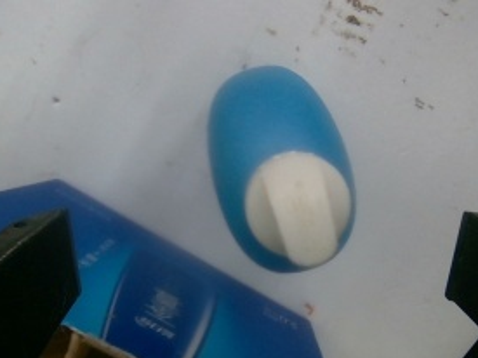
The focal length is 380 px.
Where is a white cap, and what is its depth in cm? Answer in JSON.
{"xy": [296, 197], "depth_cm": 11.0}
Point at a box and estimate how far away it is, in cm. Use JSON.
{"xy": [225, 346], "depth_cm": 21.2}
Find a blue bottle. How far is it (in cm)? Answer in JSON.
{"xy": [282, 174], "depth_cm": 11.4}
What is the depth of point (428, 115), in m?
0.290
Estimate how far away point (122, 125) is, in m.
0.299
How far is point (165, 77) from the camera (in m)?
0.290
